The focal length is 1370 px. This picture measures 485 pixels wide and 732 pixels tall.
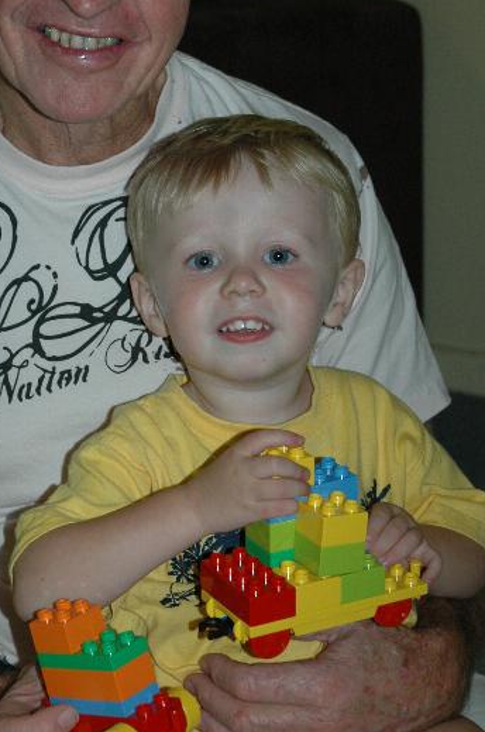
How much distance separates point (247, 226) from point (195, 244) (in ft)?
0.16

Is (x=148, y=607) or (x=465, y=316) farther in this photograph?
(x=465, y=316)

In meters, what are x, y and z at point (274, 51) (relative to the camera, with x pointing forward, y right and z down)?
(2.43, 0.06, -0.56)

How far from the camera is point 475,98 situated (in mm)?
3016

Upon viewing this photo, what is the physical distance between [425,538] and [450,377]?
2088mm

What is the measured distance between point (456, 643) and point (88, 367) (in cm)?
43

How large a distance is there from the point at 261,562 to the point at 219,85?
1.89ft

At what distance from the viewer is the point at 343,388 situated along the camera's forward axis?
131cm

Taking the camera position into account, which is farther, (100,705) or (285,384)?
(285,384)

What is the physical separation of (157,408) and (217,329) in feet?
0.34

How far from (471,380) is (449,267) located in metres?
0.27

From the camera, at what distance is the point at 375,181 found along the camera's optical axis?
109 inches

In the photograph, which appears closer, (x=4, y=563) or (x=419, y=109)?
(x=4, y=563)

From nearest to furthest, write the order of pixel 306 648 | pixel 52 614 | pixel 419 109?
pixel 52 614, pixel 306 648, pixel 419 109

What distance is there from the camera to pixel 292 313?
1.20m

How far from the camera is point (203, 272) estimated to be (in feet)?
3.95

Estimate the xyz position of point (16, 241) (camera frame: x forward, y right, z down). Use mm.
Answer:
(1296, -215, -118)

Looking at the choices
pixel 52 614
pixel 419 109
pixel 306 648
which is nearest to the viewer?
pixel 52 614

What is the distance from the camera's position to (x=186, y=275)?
3.95 feet

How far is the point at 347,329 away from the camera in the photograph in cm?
145

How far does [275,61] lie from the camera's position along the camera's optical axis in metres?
2.44

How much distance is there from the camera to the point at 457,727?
1.22 meters

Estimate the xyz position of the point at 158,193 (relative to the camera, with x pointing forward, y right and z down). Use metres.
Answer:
(1.23, -0.08, -0.16)
